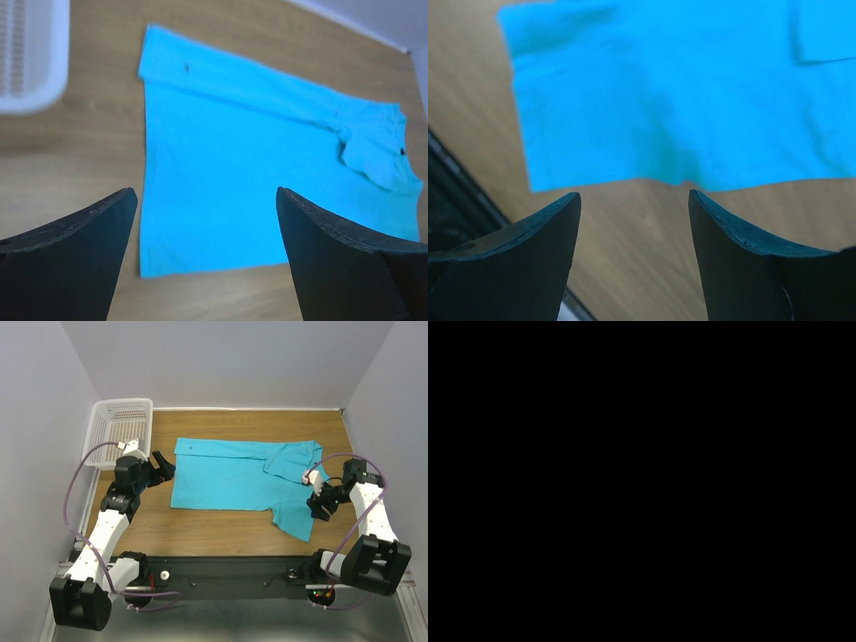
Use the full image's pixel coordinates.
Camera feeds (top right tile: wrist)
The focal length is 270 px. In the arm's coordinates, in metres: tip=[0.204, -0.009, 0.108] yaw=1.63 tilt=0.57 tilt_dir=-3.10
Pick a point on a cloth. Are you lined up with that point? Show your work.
Cloth: at (662, 93)
Going straight down, the gripper lands at: (636, 154)
Offset right in the image ≈ 0.022 m
Offset up in the image ≈ 0.052 m
Image right, in the arm's axes = (cos(yaw), sin(yaw)) = (cos(1.63), sin(1.63)) = (-0.059, 0.998)
Image up, in the arm's axes = (-sin(yaw), cos(yaw)) = (-0.998, -0.059)
Move = offset right × image right + offset up × image up = 0.022 × (-0.059, 0.998) + 0.052 × (-0.998, -0.059) = (-0.053, 0.019) m
Target = tip + move = (0.204, -0.009) + (-0.053, 0.019) = (0.151, 0.010) m
Distance to move = √((-0.053)² + 0.019²) = 0.056 m
Lined up (within 0.02 m)? 0.056 ≥ 0.02, so no
